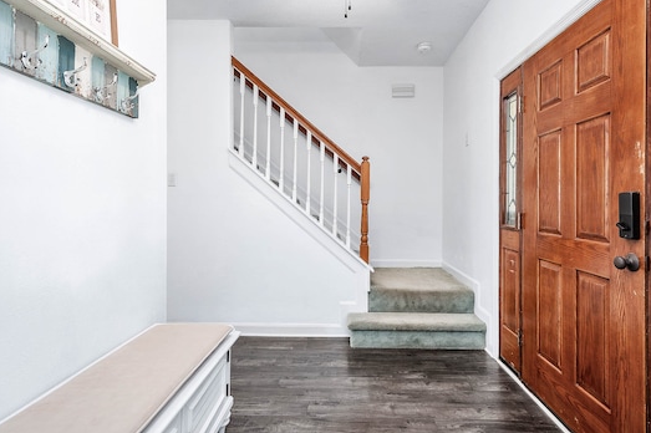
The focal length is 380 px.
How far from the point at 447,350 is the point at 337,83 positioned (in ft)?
10.1

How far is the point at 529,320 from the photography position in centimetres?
242

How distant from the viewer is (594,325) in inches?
70.3

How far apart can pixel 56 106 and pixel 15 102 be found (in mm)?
166

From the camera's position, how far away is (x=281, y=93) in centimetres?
448

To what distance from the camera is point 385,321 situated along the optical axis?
3.18 metres

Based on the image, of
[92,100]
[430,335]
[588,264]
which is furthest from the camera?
[430,335]

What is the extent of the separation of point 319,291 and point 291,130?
1.89 m

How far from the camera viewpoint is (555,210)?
6.90 ft

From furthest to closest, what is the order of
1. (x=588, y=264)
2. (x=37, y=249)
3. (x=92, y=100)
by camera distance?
(x=588, y=264)
(x=92, y=100)
(x=37, y=249)

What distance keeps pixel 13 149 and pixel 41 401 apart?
0.77 m

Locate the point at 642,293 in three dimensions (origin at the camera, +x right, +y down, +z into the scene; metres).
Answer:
(1.24, 0.30, 1.47)

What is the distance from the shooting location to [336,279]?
3.48 meters

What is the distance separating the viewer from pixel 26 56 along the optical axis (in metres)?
1.15

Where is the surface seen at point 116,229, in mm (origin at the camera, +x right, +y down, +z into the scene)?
(-890, 54, 1667)

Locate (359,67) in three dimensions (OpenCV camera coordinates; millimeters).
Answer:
(400, -1756, 4440)

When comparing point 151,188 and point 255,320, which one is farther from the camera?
point 255,320

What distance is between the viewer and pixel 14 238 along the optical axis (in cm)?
115

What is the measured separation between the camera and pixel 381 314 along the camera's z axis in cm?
339

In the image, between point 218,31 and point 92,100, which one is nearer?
point 92,100

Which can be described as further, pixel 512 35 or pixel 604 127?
pixel 512 35

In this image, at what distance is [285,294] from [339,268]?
0.54 meters

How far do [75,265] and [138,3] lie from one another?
1257mm
